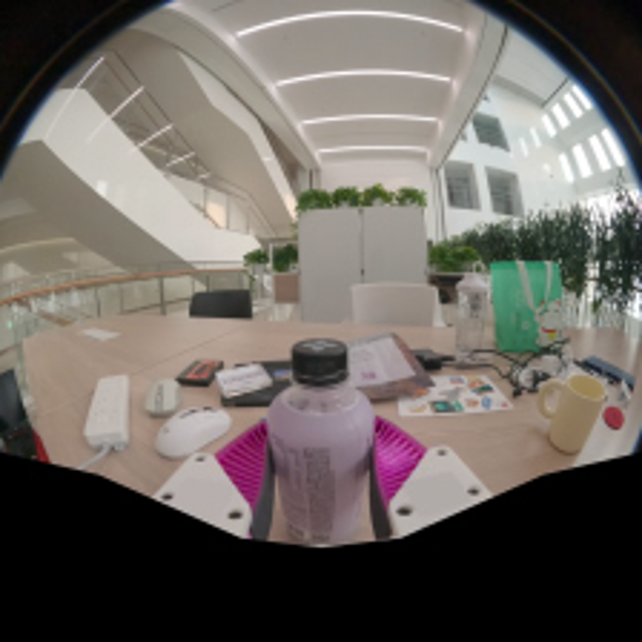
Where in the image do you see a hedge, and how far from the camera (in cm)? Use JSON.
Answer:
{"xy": [362, 202], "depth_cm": 284.5}

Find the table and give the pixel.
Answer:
(87, 359)

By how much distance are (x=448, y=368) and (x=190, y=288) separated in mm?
4676

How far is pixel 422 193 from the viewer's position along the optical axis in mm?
2642

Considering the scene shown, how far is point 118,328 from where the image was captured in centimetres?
102.6

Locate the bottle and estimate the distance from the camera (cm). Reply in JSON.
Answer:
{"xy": [319, 445], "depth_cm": 9.7}

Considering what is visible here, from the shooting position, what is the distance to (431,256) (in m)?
2.779

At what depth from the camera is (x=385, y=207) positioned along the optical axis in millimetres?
2701

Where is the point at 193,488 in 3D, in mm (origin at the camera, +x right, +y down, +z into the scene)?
(-48, 63, 67)

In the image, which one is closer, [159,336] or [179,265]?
[159,336]

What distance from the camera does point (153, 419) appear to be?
305 millimetres

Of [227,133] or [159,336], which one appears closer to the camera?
[159,336]

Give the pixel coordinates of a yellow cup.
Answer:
(574, 417)

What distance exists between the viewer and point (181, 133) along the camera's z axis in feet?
10.979

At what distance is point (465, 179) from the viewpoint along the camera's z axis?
5749 millimetres

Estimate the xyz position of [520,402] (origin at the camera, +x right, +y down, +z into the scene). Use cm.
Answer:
(34.6, 14.5, 31.3)

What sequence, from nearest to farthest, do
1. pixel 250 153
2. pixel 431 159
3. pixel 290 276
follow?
pixel 290 276, pixel 250 153, pixel 431 159

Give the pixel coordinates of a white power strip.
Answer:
(110, 414)

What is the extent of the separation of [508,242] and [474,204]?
377.7cm

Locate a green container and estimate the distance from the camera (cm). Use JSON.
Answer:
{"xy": [523, 302], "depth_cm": 51.1}

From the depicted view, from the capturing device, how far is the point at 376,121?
504.3 cm

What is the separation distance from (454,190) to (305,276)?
6.290 meters

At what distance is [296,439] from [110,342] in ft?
3.514
